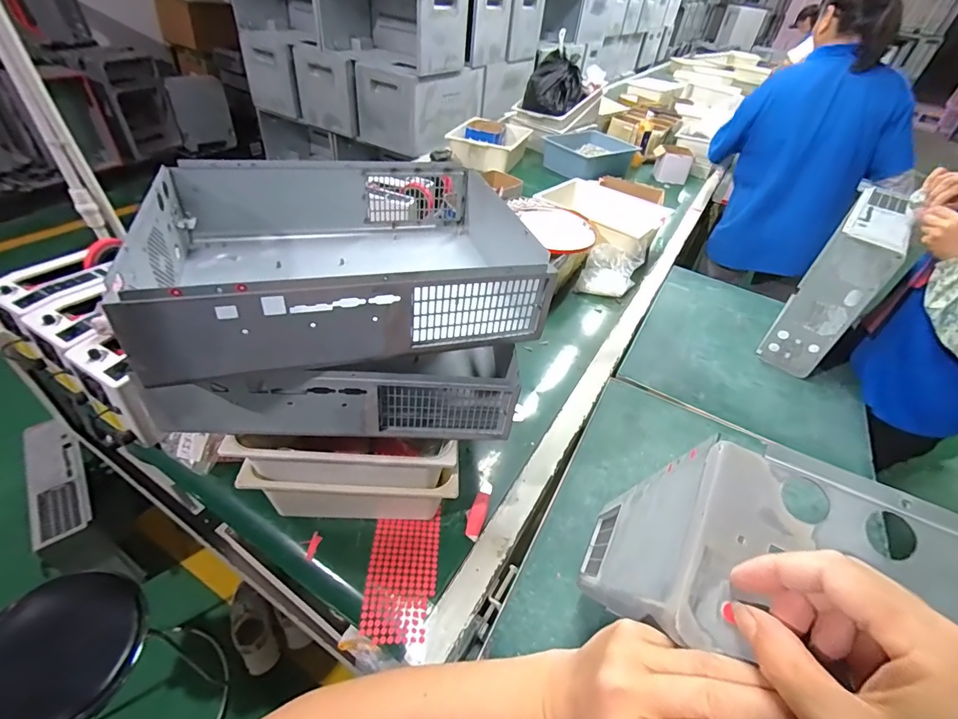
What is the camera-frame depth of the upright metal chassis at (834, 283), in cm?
103.8
